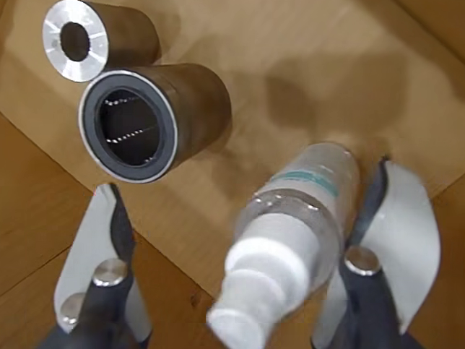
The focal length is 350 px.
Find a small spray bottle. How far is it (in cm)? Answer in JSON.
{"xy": [295, 235], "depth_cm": 9.2}
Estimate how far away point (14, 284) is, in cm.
18.0
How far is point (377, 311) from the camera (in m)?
0.07
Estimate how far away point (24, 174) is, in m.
0.23
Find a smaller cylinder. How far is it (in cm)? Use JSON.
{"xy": [99, 35], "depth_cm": 16.1}
